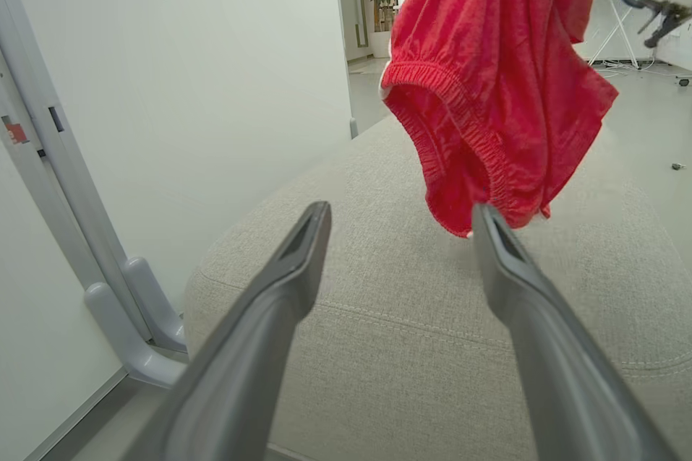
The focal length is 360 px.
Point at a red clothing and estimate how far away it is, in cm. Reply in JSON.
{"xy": [497, 100], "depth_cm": 23.6}
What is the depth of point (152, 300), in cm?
61.4
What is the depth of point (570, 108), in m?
0.243
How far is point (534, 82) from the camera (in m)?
0.225
